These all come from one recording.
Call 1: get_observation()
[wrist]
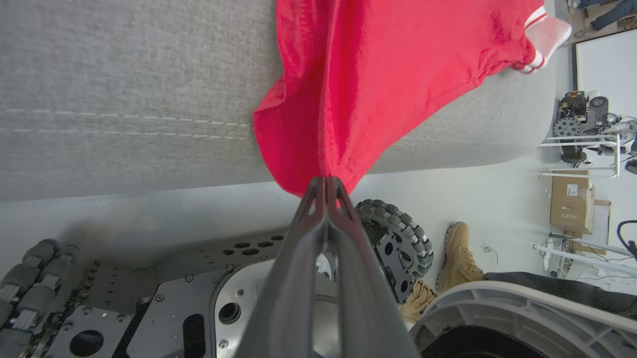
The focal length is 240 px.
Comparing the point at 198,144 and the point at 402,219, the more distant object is the point at 402,219.
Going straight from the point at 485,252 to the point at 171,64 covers 1471 mm.
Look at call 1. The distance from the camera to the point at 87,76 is 83 mm.
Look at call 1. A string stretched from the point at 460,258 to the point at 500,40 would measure 862 mm.
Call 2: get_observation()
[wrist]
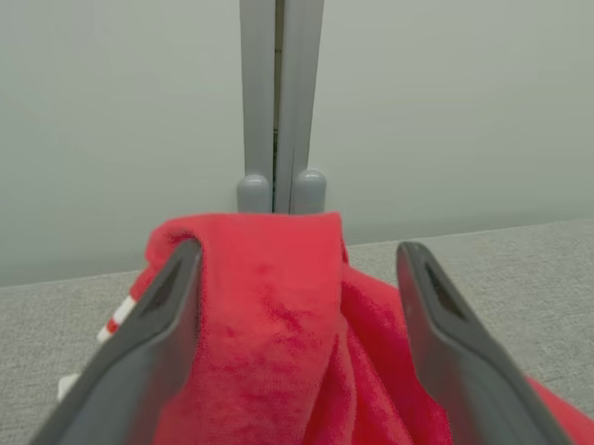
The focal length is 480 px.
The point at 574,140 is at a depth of 595 mm.
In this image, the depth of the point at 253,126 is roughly 519 mm.
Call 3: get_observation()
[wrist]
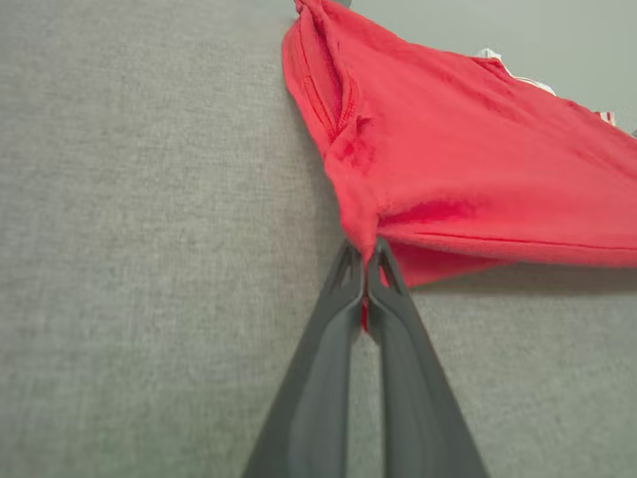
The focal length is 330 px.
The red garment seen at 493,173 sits 178 mm from the camera.
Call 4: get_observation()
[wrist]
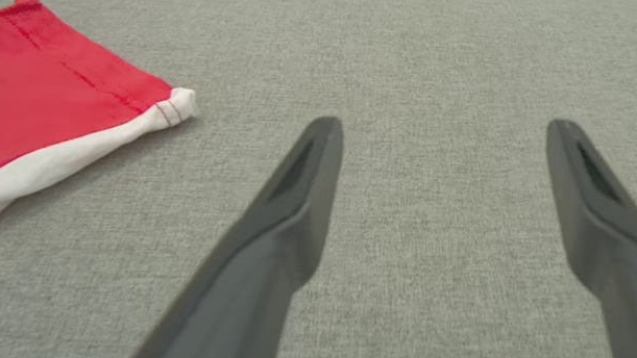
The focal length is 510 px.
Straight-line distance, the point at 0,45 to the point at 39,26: 21 mm.
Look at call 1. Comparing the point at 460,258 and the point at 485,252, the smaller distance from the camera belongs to the point at 460,258.
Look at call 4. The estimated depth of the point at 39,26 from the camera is 311 mm.
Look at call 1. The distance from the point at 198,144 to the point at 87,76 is 47 mm.
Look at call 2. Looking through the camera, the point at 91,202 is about 546 mm away.
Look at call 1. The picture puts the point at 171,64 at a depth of 97 mm.
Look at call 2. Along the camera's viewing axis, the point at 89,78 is 457 mm out.
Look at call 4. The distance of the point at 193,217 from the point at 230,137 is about 45 mm.
